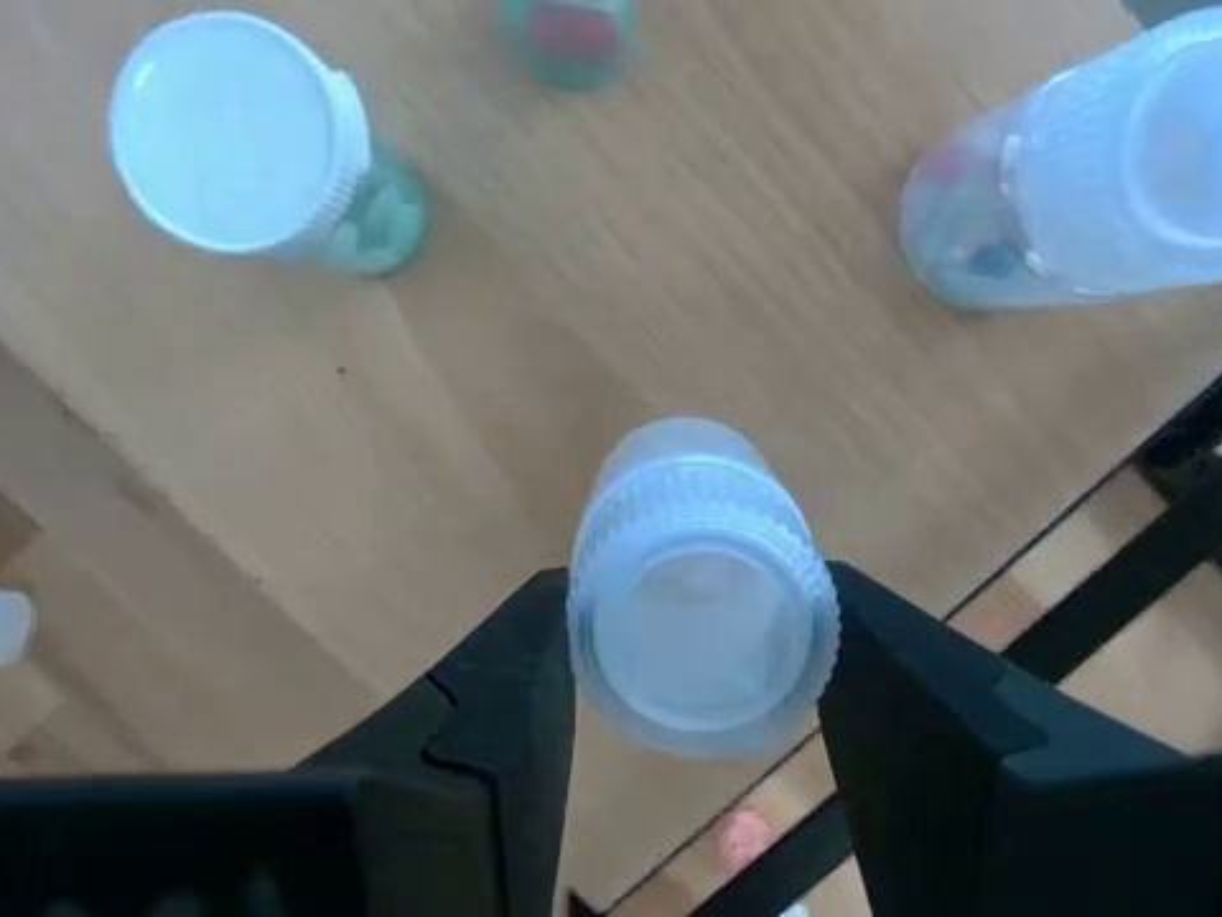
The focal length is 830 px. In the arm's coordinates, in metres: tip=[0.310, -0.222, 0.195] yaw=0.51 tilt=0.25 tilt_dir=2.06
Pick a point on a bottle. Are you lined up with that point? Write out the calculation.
Bottle: at (1151, 174)
Spot straight below the gripper: (695, 597)
Offset right in the picture: about 0.054 m
Offset up in the picture: about 0.054 m
Picture right, in the arm's axes = (cos(yaw), sin(yaw)) = (cos(0.51), sin(0.51)) = (0.873, 0.488)
Picture up, in the arm's axes = (-sin(yaw), cos(yaw)) = (-0.488, 0.873)
Move = offset right * picture right + offset up * picture up = 0.054 * (0.873, 0.488) + 0.054 * (-0.488, 0.873) = (0.021, 0.073) m
Goal = tip + move = (0.310, -0.222) + (0.021, 0.073) = (0.331, -0.149) m
Length of the move = sqrt(0.021^2 + 0.073^2) = 0.076 m
Lined up (within 0.02 m)? 0.076 >= 0.02, so no
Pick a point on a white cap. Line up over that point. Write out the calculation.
White cap: at (240, 151)
Spot straight below the gripper: (695, 597)
Offset right in the picture: about -0.052 m
Offset up in the picture: about 0.054 m
Picture right, in the arm's axes = (cos(yaw), sin(yaw)) = (cos(0.51), sin(0.51)) = (0.873, 0.488)
Picture up, in the arm's axes = (-sin(yaw), cos(yaw)) = (-0.488, 0.873)
Move = offset right * picture right + offset up * picture up = -0.052 * (0.873, 0.488) + 0.054 * (-0.488, 0.873) = (-0.072, 0.022) m
Goal = tip + move = (0.310, -0.222) + (-0.072, 0.022) = (0.238, -0.200) m
Length of the move = sqrt((-0.072)^2 + 0.022^2) = 0.075 m
Lined up already (within 0.02 m)? 0.075 >= 0.02, so no
